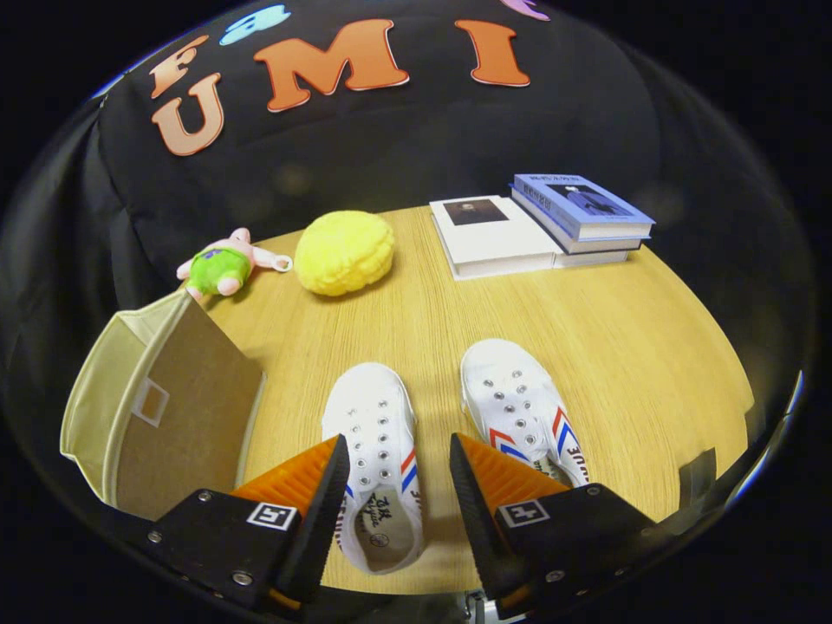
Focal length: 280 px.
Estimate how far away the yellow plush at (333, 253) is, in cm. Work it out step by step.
Real size ≈ 13.6 cm
Opposite edges: (295, 253), (392, 253)
Apparent size = 392 - 295 = 97 px
Depth = focal length × real size / apparent size = 280 × 13.6 / 97 = 39.3 cm
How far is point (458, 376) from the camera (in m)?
0.29
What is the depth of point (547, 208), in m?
0.39
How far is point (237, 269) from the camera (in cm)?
46.3
